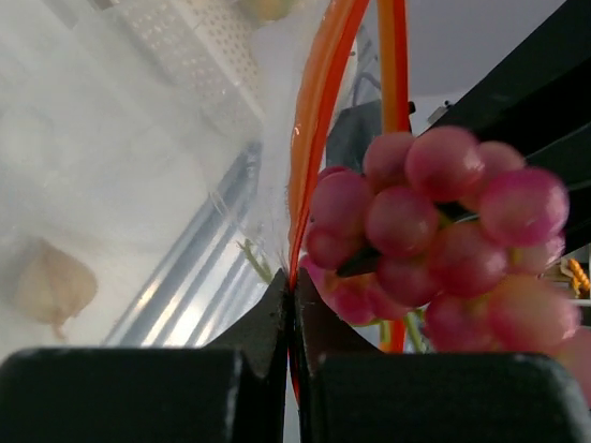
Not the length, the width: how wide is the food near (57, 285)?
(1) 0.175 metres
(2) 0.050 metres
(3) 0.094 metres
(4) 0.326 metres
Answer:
(2)
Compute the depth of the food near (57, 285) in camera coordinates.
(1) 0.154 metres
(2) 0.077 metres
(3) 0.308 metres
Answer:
(3)
